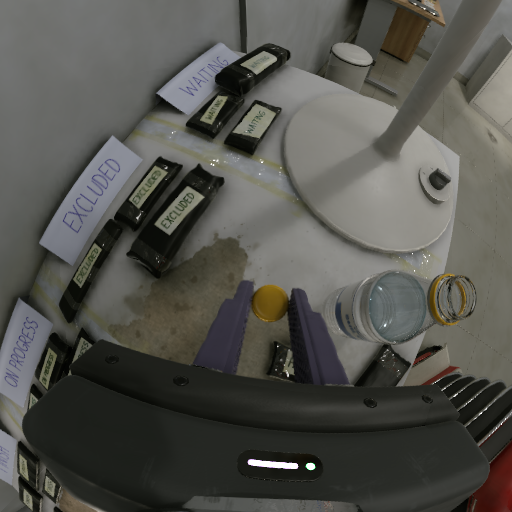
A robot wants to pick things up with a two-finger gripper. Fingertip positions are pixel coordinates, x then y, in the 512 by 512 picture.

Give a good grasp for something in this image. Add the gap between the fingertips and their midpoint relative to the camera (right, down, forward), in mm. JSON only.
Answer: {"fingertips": [[235, 120], [274, 134]], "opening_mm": 73, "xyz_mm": [-2, -215, 379]}

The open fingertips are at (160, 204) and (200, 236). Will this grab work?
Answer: Yes

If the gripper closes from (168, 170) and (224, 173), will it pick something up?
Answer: No

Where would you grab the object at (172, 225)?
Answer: [[159, 204], [202, 237]]

